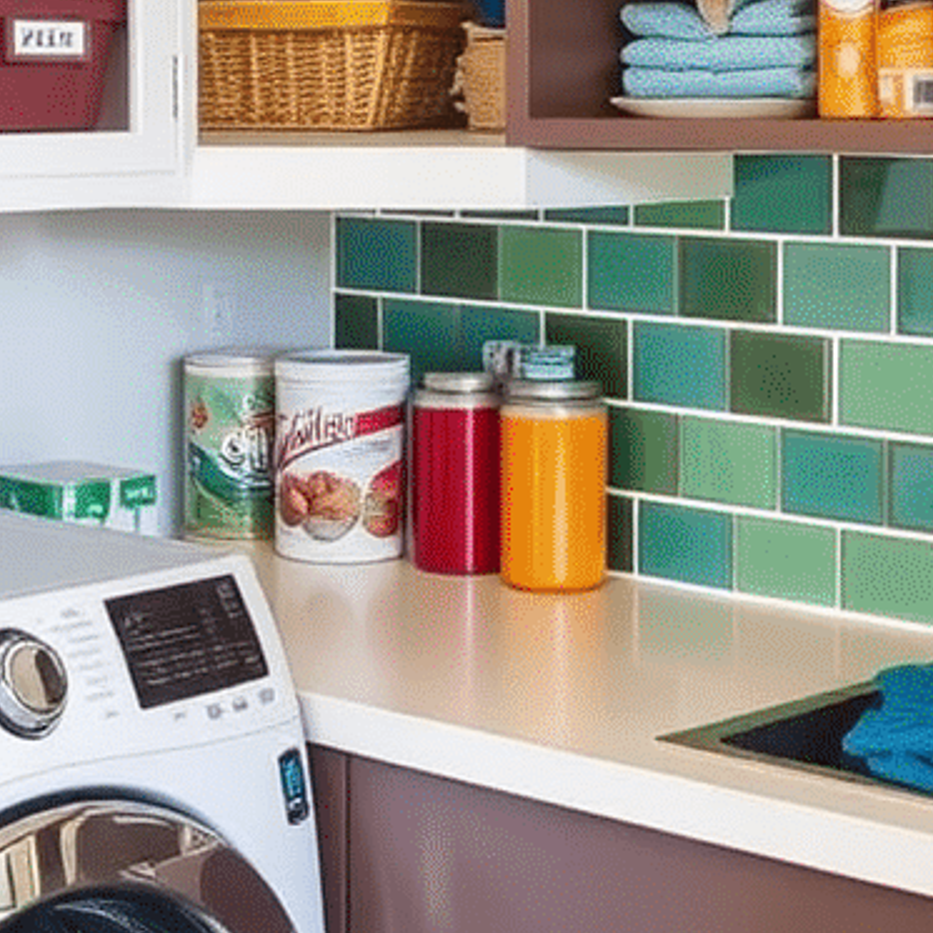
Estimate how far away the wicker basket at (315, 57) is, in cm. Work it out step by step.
Opposite edges: (198, 64), (456, 62)
True size: about 25.9 cm
Size in the image = sqrt((456 - 198)^2 + (64 - 62)^2) = 258 px
Focal length: about 2720 px
Distance = focal length * true size / size in the image = 2720 * 25.9 / 258 = 273.1 cm
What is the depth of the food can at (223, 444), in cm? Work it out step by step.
Opposite edges: (228, 349), (228, 537)
True size: about 21.0 cm
Size in the image = 537 - 349 = 188 px
Distance = focal length * true size / size in the image = 2720 * 21.0 / 188 = 303.8 cm
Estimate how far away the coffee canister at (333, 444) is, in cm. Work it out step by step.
Opposite edges: (341, 349), (341, 563)
True size: about 23.2 cm
Size in the image = 563 - 349 = 214 px
Distance = focal length * true size / size in the image = 2720 * 23.2 / 214 = 294.9 cm
